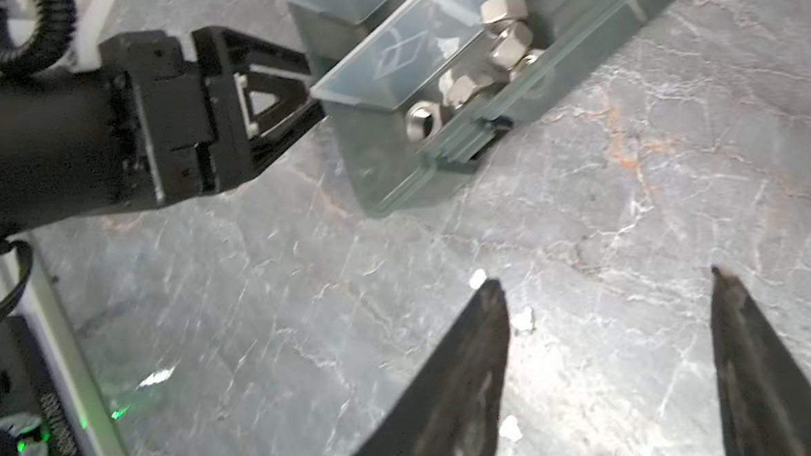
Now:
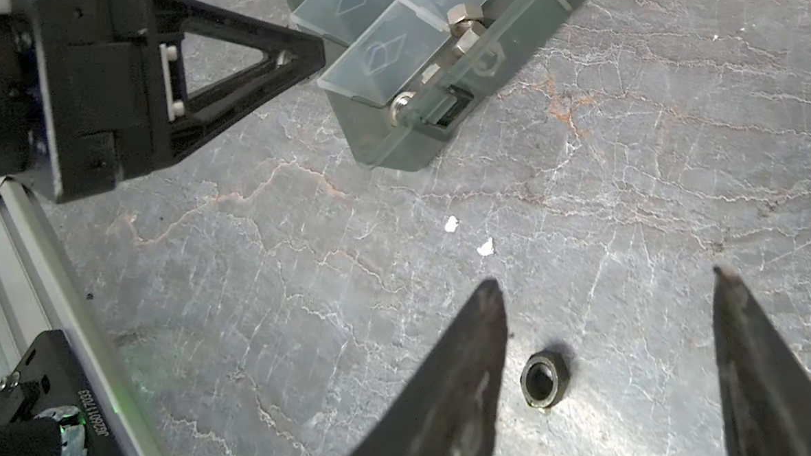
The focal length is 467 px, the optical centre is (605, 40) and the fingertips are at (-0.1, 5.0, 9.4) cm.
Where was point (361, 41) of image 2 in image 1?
[372, 40]
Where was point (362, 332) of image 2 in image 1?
[366, 393]
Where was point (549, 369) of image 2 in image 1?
out of view
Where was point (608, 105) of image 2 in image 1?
[691, 159]
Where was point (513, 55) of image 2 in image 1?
[567, 77]
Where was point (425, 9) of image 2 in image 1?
[453, 1]
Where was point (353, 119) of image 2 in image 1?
[357, 129]
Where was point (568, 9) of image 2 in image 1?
[643, 21]
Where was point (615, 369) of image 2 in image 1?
out of view
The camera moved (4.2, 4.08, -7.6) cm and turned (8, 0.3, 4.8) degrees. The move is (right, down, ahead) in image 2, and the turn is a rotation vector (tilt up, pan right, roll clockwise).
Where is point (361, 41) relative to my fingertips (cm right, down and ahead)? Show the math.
In image 1: (372, 40)
Lens distortion: small
Corrected for the turn = (372, 40) rotated by (-8, -0.3, -4.8) degrees = (370, 126)
Disparity in y = 126 − 41 = 85 px
Pixels from centre = 126 − 40 = 86 px
Depth = (focal length × move down − pixels from centre × move ahead) ÷ disparity = (467 × 4.08 − 86 × (-7.6)) ÷ 85 = (1905.36 − (-653.6)) ÷ 85 = 2558.96 ÷ 85 = 30.1 cm
Right of the camera = (x − centre x) × depth ÷ focal length = (361 − 605) × 30.1 ÷ 467 = -15.7 cm
Down from the camera = (y − centre y) × depth ÷ focal length = (41 − 40) × 30.1 ÷ 467 = 0.1 cm
Offset = (right, down, depth) − fingertips = (-15.7, 0.1, 30.1) − (-0.1, 5.0, 9.4) = (-15.6, -4.9, 20.7) cm
Between the fingers? no
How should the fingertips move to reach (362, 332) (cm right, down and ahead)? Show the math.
In image 1: (366, 393)
Lens distortion: small
Corrected for the turn = (366, 393) rotated by (-8, -0.3, -4.8) degrees = (368, 532)
Disparity in y = 532 − 332 = 200 px
Pixels from centre = 532 − 40 = 492 px
Depth = (focal length × move down − pixels from centre × move ahead) ÷ disparity = (467 × 4.08 − 492 × (-7.6)) ÷ 200 = (1905.36 − (-3739.2)) ÷ 200 = 5644.56 ÷ 200 = 28.2 cm
Right of the camera ≈ -14.8 cm
Down from the camera ≈ 16.6 cm
Offset = (right, down, depth) − fingertips = (-14.8, 16.6, 28.2) − (-0.1, 5.0, 9.4) = (-14.7, 11.6, 18.8) cm
Between the fingers? no
